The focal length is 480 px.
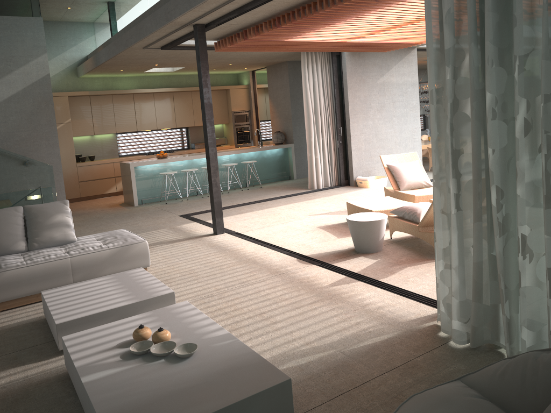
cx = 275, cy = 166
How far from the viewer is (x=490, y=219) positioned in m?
2.98

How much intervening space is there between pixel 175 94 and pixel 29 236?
7.95 meters

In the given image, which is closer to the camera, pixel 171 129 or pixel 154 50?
pixel 154 50

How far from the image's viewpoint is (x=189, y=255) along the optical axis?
5.84 metres

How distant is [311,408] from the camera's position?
8.55 feet

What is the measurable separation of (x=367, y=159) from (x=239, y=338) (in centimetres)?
741

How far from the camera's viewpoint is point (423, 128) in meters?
18.6

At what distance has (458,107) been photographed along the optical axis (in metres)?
3.08

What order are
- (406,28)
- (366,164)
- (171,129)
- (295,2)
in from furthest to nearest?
(171,129) > (366,164) > (406,28) > (295,2)

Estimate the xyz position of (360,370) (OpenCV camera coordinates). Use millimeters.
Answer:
(528, 1264, 2943)

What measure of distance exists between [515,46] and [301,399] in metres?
2.32

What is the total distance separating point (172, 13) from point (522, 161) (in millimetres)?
4793

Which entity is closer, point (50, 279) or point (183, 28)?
point (50, 279)

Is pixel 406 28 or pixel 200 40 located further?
pixel 406 28

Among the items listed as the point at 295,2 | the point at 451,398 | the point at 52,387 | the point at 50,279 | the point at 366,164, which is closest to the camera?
the point at 451,398

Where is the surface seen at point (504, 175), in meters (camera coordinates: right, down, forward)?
(1.34, 0.05, 2.78)

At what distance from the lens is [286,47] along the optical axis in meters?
8.05

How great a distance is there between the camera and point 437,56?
3093 millimetres

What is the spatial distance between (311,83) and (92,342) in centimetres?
775

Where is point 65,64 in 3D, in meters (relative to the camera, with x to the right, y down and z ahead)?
(-5.07, -2.46, 11.50)

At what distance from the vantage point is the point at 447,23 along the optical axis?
9.84 ft

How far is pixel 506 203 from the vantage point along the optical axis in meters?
2.80

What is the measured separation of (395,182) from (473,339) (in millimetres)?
4882
